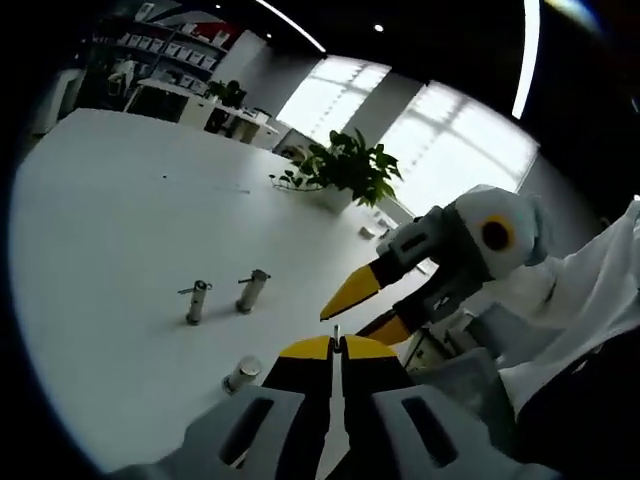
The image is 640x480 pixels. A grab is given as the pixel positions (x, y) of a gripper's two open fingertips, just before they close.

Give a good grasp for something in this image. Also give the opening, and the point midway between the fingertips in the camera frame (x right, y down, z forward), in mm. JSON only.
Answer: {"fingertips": [[226, 284], [271, 294]], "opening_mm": 62, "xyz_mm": [-106, 58, 247]}

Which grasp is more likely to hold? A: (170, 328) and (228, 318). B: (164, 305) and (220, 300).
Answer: B

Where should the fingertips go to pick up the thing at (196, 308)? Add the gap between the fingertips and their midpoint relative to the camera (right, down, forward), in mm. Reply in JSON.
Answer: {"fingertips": [[159, 311], [224, 295]], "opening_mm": 85, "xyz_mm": [-147, 63, 181]}

